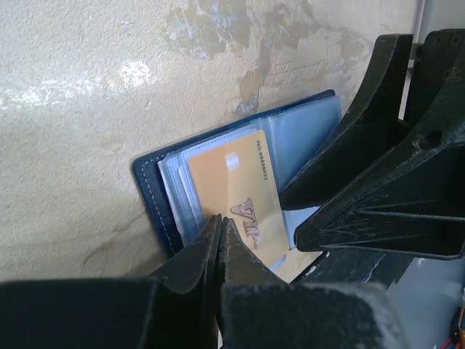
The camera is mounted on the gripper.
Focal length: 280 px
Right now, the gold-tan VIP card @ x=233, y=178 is 2.6 centimeters from the gripper tips.
